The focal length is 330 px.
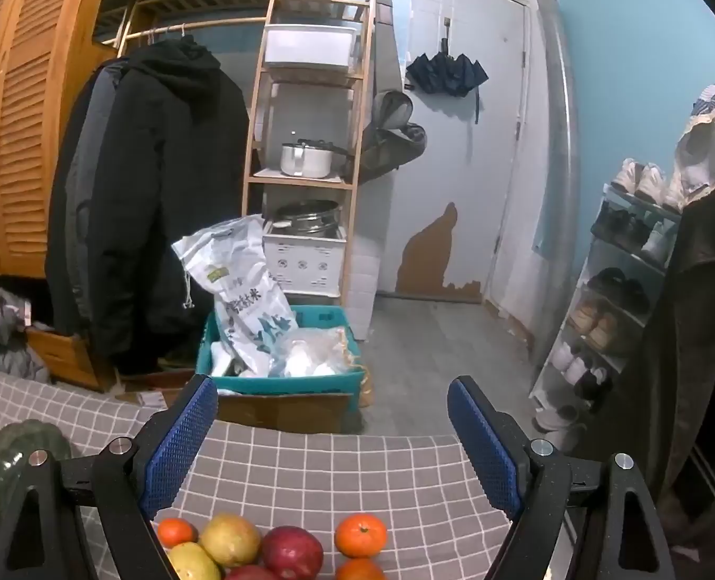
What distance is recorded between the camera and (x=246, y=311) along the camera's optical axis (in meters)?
0.67

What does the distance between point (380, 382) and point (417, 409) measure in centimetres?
18.1

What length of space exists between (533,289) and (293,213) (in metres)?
1.36

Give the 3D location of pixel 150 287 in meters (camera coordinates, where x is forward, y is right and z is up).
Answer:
(0.682, -0.506, 0.009)

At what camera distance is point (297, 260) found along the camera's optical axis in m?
0.86

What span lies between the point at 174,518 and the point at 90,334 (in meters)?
0.80

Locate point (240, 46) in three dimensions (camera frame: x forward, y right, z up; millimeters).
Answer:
(856, -396, 872)

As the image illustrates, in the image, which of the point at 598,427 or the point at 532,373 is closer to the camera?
the point at 598,427

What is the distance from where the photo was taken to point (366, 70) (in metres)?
0.73

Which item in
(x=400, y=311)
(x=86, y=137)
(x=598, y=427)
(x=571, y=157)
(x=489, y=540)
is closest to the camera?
(x=489, y=540)

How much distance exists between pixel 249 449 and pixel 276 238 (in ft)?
1.80

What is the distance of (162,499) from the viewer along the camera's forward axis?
2.36 inches

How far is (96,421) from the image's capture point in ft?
1.24

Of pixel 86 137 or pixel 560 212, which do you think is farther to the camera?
pixel 560 212

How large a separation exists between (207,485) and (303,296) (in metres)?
0.60

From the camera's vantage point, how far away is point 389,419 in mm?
1022

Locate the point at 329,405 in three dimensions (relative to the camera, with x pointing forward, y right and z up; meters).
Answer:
(0.682, -0.059, -0.253)

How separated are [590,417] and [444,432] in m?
0.56

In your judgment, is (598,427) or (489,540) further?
(598,427)

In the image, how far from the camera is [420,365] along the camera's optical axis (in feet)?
4.35

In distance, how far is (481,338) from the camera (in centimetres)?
159.4

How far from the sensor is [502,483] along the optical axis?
6.8 cm

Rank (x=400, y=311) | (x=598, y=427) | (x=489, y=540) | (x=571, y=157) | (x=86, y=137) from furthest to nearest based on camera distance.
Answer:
(x=400, y=311)
(x=571, y=157)
(x=598, y=427)
(x=86, y=137)
(x=489, y=540)
